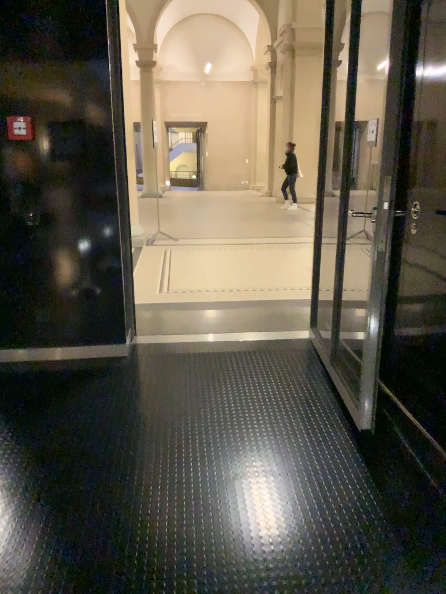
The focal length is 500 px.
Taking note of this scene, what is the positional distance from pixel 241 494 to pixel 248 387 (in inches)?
36.4

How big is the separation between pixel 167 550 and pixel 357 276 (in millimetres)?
1734

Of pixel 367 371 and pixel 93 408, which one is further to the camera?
pixel 93 408

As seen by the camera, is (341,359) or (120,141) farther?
(120,141)

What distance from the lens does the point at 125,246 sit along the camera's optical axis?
11.4 ft

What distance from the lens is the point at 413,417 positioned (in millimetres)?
2373

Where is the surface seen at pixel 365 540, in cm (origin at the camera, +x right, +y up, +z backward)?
(54, -94, -187)

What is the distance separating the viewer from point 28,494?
211 cm

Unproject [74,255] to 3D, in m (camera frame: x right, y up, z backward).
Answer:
(-0.93, 0.22, -3.13)

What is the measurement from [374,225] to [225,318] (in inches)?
86.0

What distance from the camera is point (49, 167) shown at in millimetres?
2982

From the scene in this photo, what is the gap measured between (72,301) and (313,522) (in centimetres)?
201

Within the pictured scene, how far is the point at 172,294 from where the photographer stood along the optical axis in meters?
4.70

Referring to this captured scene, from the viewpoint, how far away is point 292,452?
93.3 inches

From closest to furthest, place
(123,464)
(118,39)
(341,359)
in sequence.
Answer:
1. (123,464)
2. (341,359)
3. (118,39)

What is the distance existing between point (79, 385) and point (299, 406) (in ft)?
4.34

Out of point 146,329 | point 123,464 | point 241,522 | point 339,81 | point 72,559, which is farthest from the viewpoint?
point 146,329

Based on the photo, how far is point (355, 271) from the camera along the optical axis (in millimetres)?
2824

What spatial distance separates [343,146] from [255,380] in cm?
146

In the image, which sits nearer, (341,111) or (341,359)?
(341,111)

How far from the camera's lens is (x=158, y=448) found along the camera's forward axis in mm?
2408

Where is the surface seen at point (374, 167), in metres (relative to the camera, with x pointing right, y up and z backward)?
(0.64, 0.52, -2.10)

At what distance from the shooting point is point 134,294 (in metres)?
4.65
